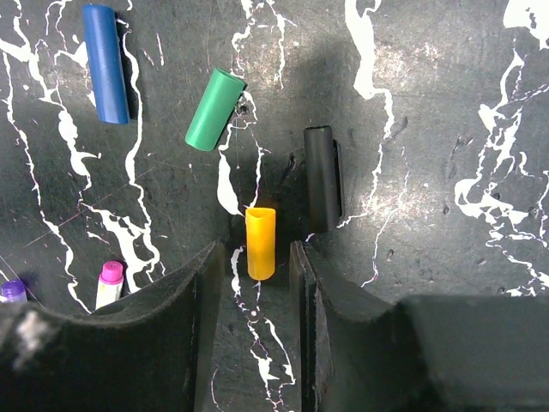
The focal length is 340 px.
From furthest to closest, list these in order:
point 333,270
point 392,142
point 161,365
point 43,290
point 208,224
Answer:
point 43,290
point 208,224
point 392,142
point 333,270
point 161,365

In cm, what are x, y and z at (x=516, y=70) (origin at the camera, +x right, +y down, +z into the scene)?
(8.5, -4.9, 11.8)

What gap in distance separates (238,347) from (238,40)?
14.4 centimetres

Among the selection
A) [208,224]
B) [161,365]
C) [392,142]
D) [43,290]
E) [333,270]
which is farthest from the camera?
[43,290]

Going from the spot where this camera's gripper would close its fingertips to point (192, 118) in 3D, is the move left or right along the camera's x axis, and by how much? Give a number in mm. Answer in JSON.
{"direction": "left", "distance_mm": 26}

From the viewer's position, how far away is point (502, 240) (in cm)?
13.9

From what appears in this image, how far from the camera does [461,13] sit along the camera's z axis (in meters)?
0.11

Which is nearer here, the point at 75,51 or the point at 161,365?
the point at 161,365

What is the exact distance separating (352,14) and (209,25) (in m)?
0.05

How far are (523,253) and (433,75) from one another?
0.275 ft

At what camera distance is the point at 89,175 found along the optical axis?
0.15m

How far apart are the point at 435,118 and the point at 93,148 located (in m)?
0.14

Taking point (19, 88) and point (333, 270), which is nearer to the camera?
point (333, 270)

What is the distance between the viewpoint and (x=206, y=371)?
110 mm

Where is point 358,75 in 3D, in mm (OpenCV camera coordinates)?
(31, -50, 125)

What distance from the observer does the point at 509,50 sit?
11.6 centimetres

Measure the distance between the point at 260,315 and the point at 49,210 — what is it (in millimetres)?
115

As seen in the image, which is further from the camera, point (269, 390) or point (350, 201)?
point (269, 390)

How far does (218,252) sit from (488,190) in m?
0.11

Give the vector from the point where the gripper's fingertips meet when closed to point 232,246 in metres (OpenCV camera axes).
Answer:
(-0.012, 0.001, 0.007)

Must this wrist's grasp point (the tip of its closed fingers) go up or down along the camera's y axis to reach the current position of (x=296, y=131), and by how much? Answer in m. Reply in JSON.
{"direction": "up", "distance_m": 0.048}

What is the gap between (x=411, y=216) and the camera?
140mm

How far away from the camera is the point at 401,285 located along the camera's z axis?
0.15 meters

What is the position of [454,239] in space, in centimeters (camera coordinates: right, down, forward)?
(7.6, 1.3, 14.2)

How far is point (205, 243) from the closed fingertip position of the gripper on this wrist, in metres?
0.03

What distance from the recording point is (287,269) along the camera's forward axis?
15.6cm

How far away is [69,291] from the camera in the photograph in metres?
0.18
